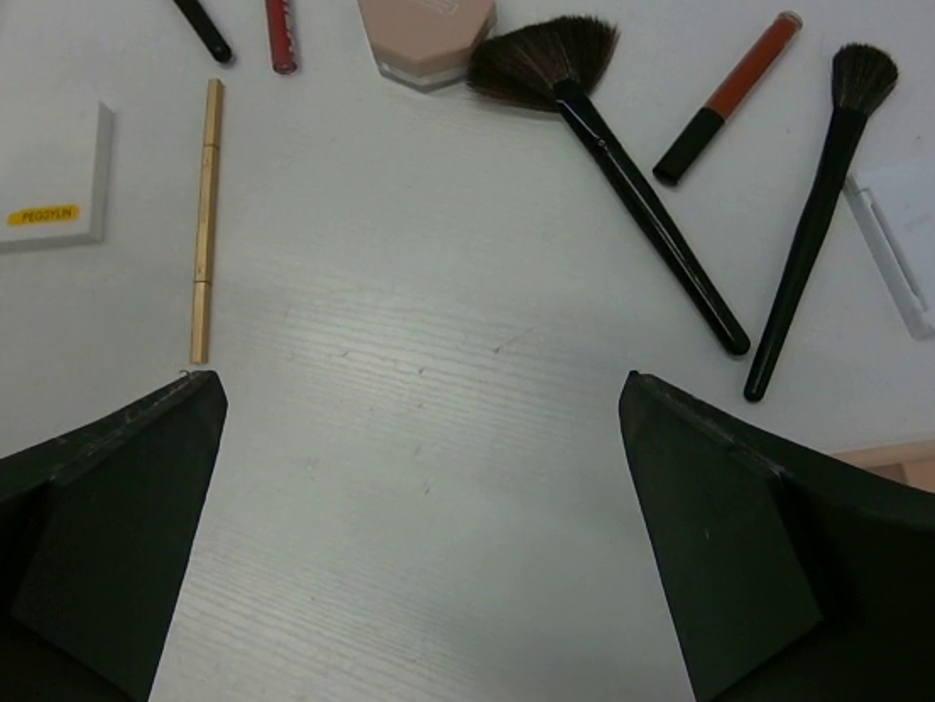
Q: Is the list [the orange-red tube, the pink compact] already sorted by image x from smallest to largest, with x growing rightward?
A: no
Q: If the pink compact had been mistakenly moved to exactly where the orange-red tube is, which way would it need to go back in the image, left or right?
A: left
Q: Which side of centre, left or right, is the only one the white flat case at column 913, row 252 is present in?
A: right
